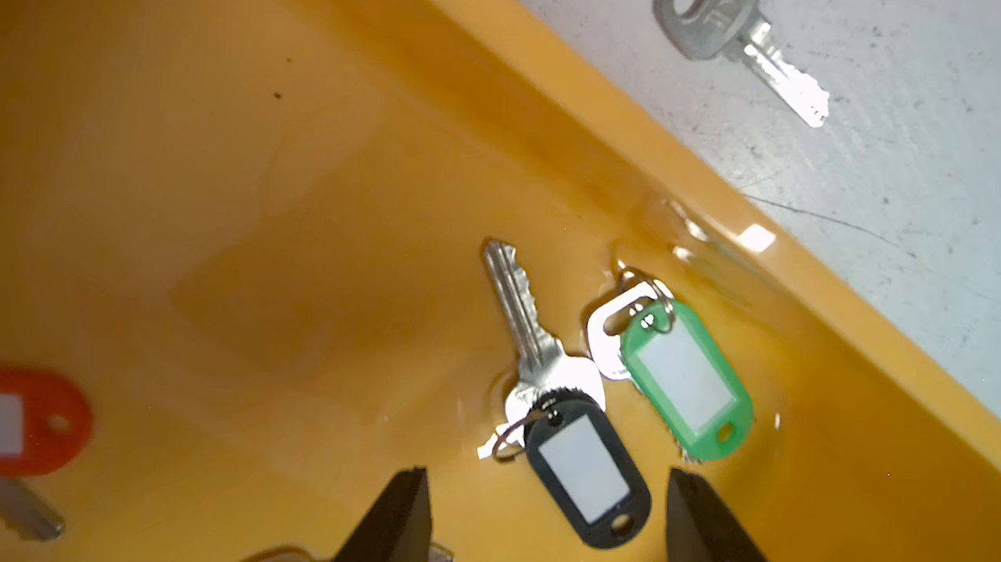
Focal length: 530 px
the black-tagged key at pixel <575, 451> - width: 2.2 centimeters
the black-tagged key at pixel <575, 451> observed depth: 13.3 centimeters
